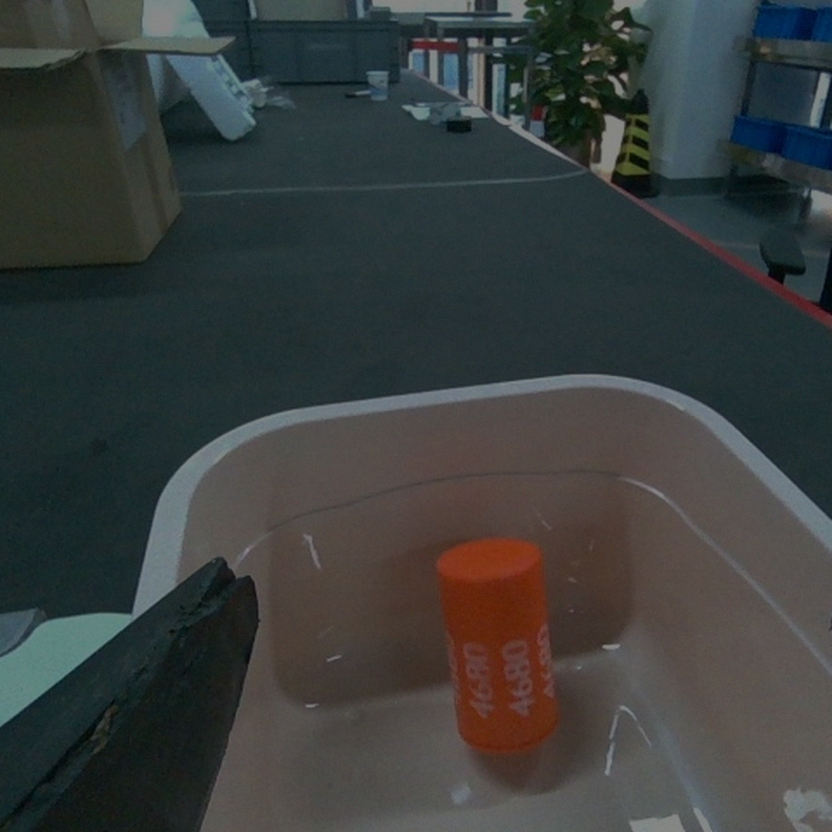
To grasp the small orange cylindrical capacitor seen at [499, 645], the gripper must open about 0.045m.
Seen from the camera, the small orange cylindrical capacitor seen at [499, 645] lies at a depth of 0.303m.
